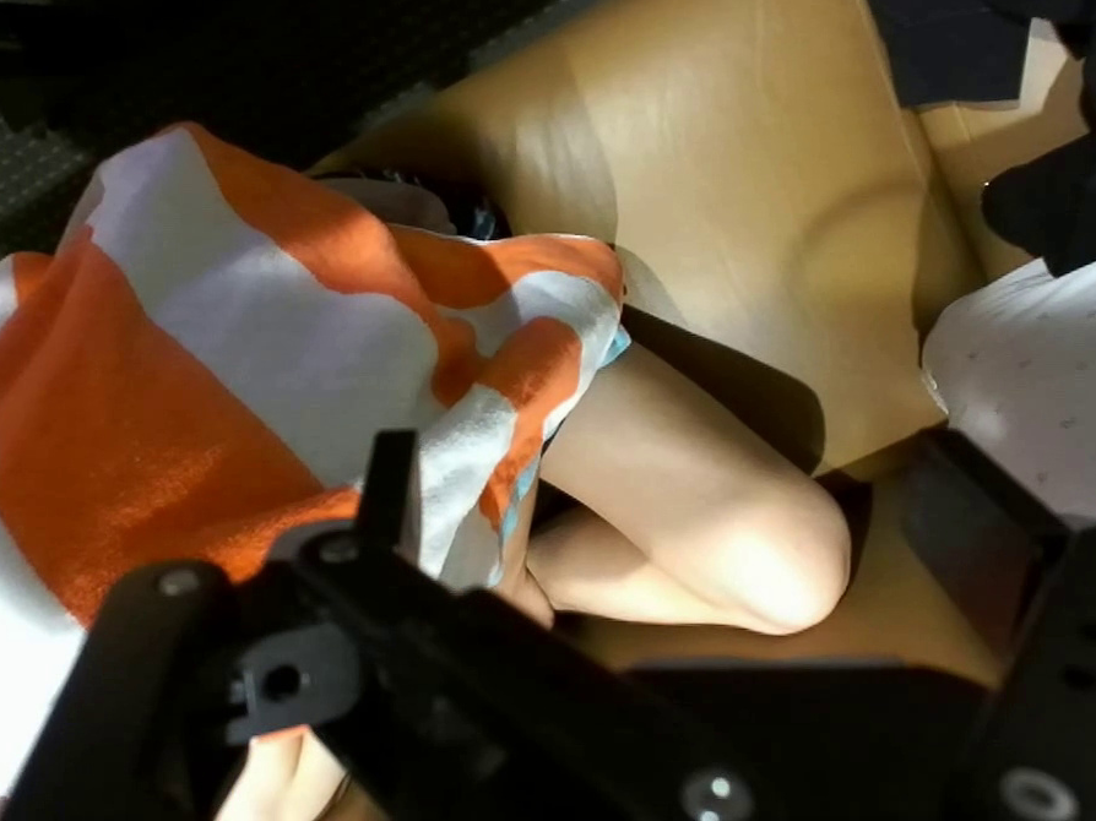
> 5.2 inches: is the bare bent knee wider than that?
no
